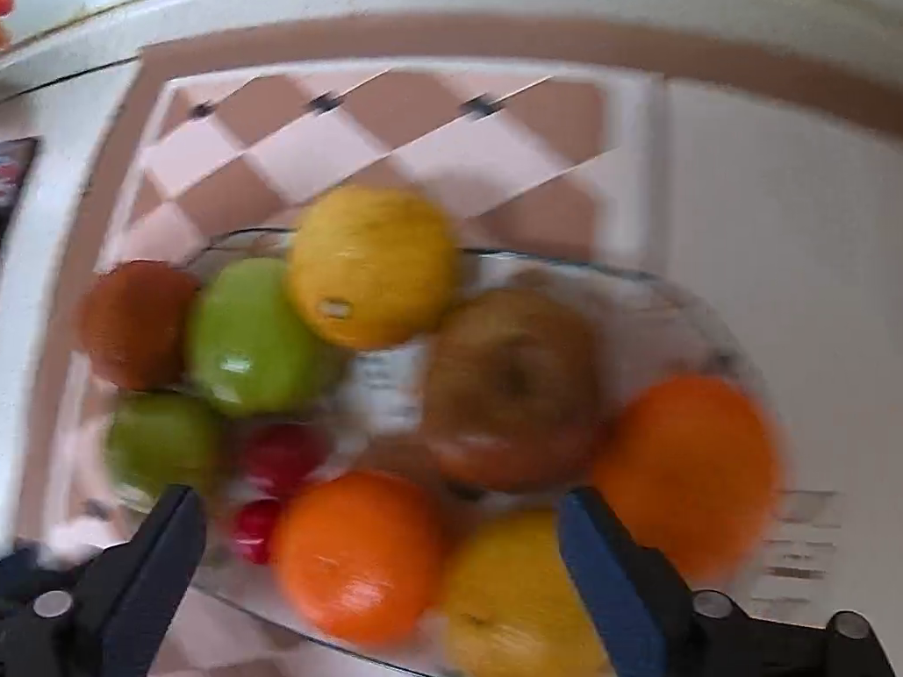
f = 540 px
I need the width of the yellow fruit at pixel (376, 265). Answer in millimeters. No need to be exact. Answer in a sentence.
I'd estimate 53 millimeters.

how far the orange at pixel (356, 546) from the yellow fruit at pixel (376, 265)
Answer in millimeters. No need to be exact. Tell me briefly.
86 millimeters or so.

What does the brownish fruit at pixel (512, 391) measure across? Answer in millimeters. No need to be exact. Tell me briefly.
Something like 52 millimeters.

